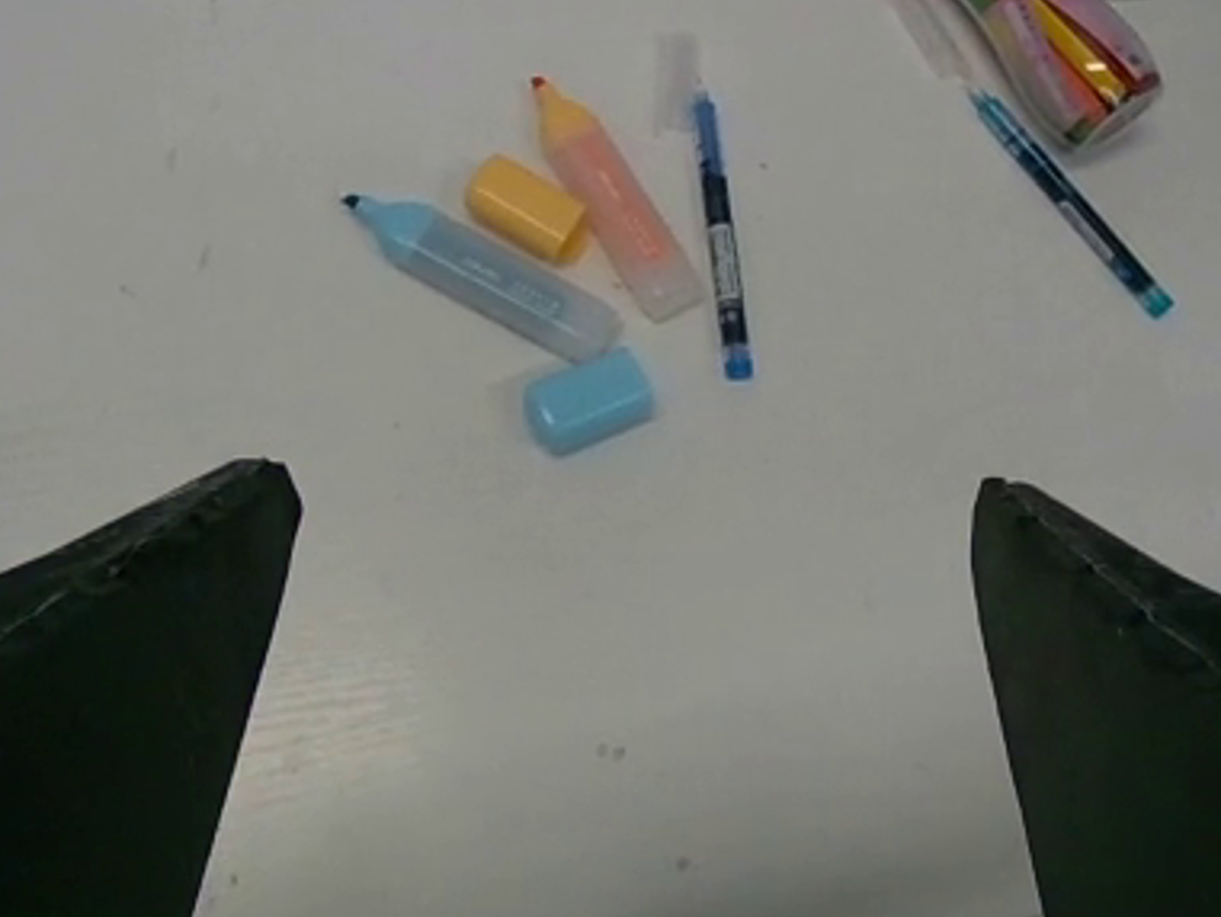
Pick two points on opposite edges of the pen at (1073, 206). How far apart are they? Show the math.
Real size ~ 11.7 cm
Endpoints: (974, 90), (1164, 312)
Size in pixels = sqrt((1164 - 974)**2 + (312 - 90)**2) = 292 px
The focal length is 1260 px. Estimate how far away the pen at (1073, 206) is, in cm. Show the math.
Depth = focal length * real size / size in pixels = 1260 * 11.7 / 292 = 50.5 cm
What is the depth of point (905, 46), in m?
0.518
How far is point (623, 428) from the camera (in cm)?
42.9
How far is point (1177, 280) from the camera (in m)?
0.505
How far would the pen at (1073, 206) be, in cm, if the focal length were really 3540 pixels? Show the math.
Depth = focal length * real size / size in pixels = 3540 * 11.7 / 292 = 141.8 cm
